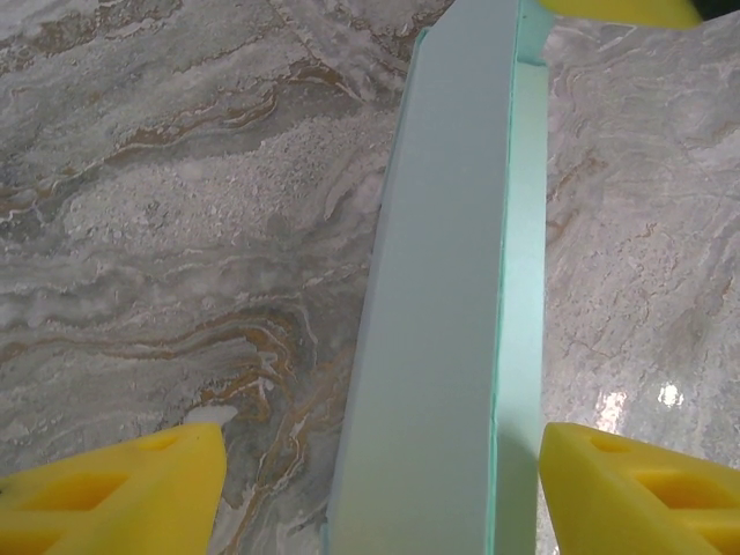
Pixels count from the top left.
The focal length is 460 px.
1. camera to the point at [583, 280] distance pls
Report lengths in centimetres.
roughly 22.7 cm
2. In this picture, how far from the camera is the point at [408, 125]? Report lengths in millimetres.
roughly 121 mm
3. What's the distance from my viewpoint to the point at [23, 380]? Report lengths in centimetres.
roughly 18.8 cm
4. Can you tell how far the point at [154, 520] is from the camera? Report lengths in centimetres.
roughly 6.7 cm
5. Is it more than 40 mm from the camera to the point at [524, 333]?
yes
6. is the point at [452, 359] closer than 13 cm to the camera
yes
